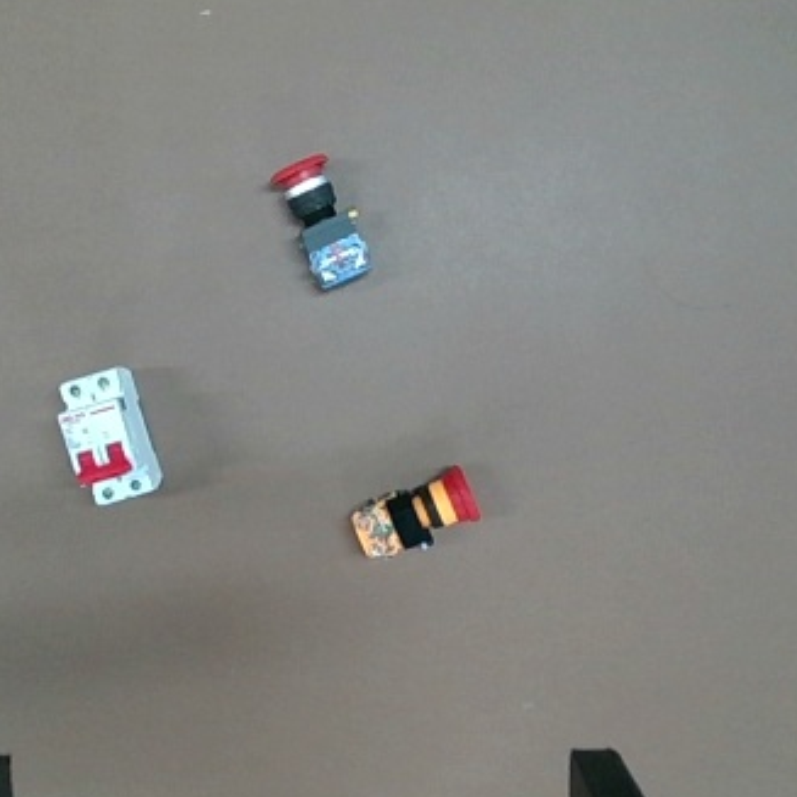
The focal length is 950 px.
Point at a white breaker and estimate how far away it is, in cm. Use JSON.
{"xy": [113, 456], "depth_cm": 54.1}
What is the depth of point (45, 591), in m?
0.614
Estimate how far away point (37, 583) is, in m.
0.614
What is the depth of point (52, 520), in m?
0.610
